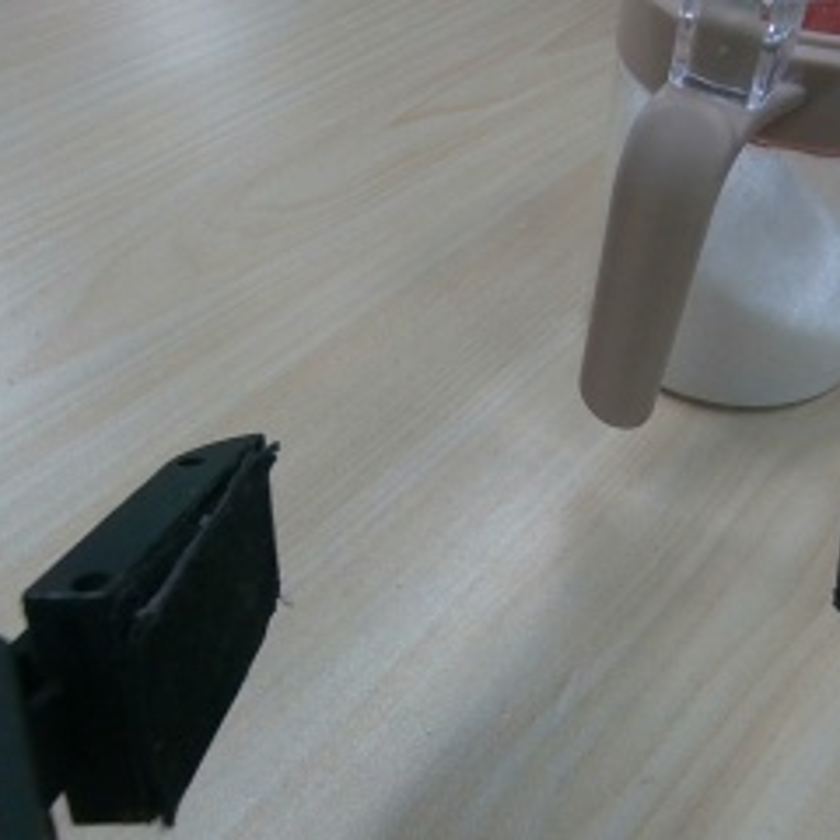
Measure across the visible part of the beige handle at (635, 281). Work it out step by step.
Actual span ~ 6.5 cm
Opposite edges: (581, 394), (722, 100)
Apparent span = sqrt((722 - 581)**2 + (394 - 100)**2) = 326 px
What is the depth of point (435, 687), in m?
0.153
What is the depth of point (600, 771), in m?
0.144
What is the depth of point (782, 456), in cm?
19.2
